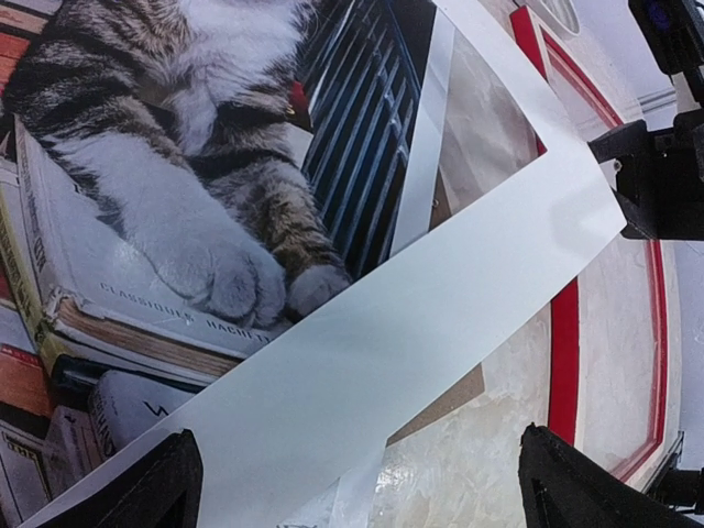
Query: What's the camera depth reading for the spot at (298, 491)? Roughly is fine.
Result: Around 11 cm.
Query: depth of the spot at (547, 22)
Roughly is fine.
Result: Around 31 cm.
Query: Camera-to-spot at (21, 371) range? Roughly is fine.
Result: Roughly 8 cm from the viewpoint.
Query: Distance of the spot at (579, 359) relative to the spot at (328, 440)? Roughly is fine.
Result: It's about 17 cm.
